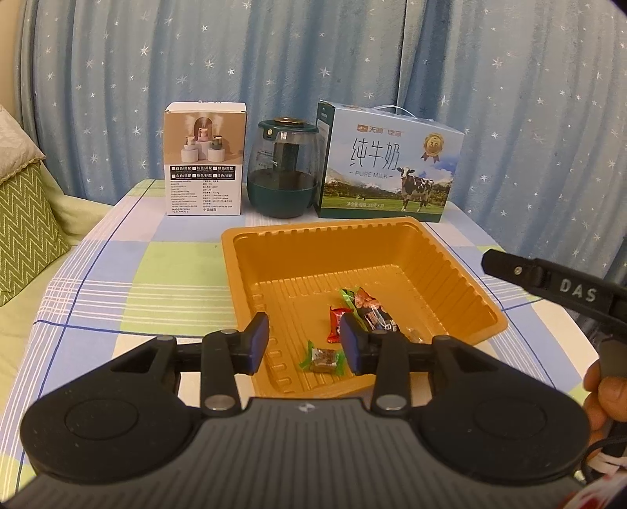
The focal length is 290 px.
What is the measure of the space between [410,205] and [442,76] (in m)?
0.359

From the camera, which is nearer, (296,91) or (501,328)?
(501,328)

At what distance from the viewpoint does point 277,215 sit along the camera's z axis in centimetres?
50.0

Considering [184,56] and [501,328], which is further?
[184,56]

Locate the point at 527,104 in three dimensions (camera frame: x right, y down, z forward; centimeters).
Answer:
(61.5, -39.7, 56.2)

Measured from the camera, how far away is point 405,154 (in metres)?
0.491

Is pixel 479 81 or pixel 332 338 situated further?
pixel 479 81

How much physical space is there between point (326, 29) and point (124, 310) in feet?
2.538

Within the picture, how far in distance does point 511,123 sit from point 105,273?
95.8cm

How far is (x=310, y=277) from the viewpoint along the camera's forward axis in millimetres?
373

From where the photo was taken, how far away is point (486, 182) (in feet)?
2.307

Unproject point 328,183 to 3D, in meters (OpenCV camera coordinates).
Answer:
(0.039, -0.111, 0.498)

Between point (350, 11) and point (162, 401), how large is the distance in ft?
2.733

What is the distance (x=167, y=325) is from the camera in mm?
281

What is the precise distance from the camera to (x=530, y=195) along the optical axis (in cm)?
68.4

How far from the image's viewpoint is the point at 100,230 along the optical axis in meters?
0.401

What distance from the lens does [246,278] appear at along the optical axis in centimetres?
33.6

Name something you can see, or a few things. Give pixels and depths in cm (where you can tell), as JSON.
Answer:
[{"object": "orange tray", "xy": [451, 270], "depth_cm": 33.1}, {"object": "checked cloth", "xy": [118, 282], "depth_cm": 31.6}, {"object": "green-wrapped candy", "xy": [322, 357], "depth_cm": 25.9}, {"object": "red candy", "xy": [335, 324]}]
